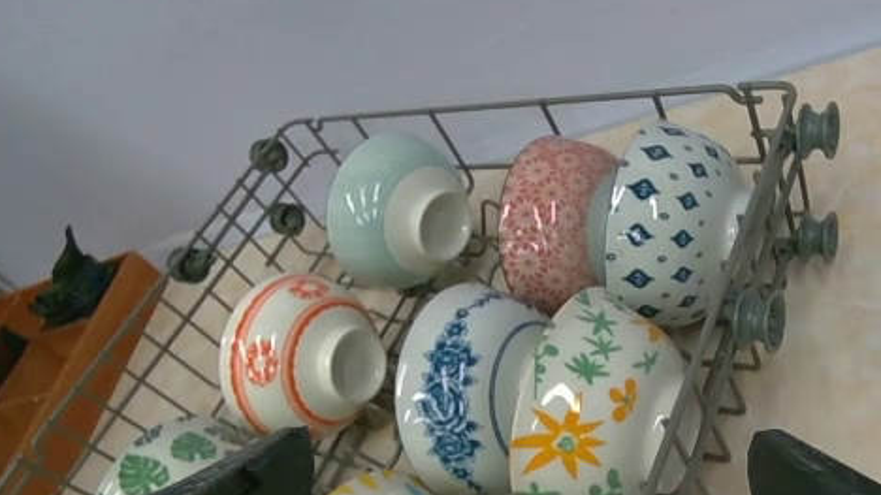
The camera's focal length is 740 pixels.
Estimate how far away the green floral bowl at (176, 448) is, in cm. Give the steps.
True span ≈ 7.5 cm
Edges: (98, 487), (226, 423)
Apparent span = √((226 - 98)² + (487 - 423)²) = 143 px
Depth = focal length × true span / apparent span = 740 × 7.5 / 143 = 38.8 cm
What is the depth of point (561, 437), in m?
0.306
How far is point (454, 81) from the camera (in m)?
0.627
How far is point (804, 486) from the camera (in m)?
0.119
